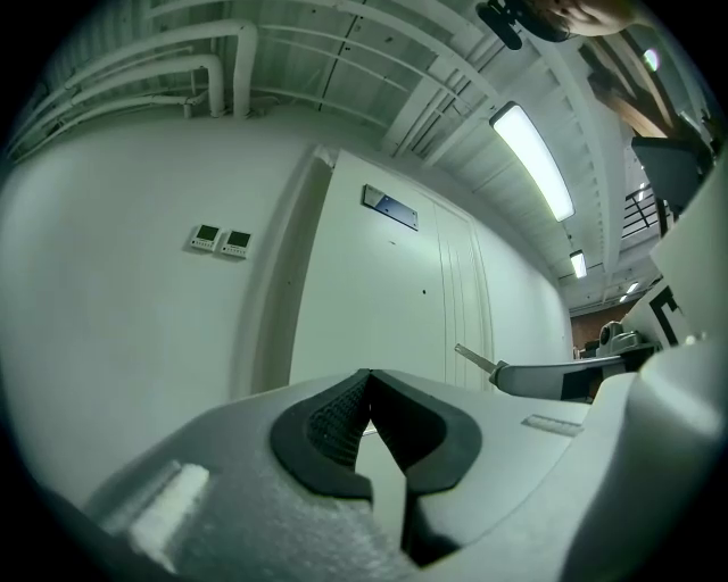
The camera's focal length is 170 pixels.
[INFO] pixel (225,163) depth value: 46 cm
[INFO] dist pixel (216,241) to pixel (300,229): 26 cm
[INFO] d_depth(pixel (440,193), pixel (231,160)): 49 cm
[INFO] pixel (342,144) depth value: 73 cm
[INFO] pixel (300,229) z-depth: 52 cm
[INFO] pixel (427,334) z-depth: 58 cm
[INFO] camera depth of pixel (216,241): 40 cm
